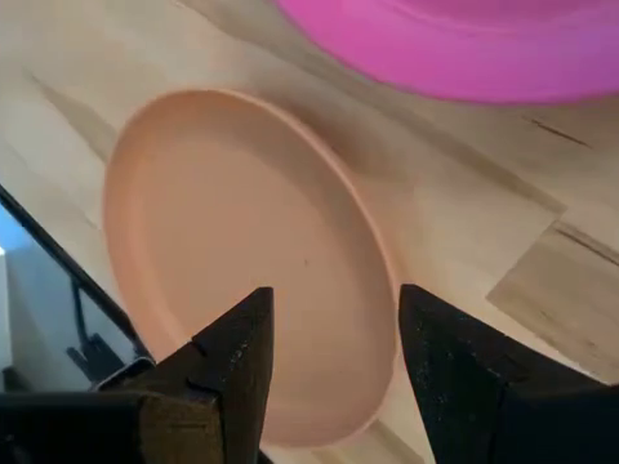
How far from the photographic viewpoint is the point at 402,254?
171 millimetres

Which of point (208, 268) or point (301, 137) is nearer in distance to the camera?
point (301, 137)

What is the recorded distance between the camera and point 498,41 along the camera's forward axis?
0.396ft

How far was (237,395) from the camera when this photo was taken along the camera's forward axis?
66mm

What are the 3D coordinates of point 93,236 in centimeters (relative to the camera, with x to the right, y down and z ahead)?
(-15.9, 0.3, 30.0)

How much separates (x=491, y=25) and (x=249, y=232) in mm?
136

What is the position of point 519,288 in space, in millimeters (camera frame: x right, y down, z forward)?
(75, 20, 151)

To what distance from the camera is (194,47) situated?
0.637ft

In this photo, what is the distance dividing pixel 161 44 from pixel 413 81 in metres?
0.141

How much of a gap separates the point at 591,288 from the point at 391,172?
7.7cm

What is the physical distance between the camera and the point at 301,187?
18.4 centimetres

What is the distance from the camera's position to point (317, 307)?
20.3 cm

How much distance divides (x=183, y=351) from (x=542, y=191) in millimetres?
123

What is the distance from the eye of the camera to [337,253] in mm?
185

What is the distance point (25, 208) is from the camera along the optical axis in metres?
0.347

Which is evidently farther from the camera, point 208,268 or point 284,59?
point 208,268

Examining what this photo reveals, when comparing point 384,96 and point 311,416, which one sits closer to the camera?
point 384,96

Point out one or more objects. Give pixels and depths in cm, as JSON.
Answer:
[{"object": "tan plate", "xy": [252, 245], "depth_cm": 21.4}]
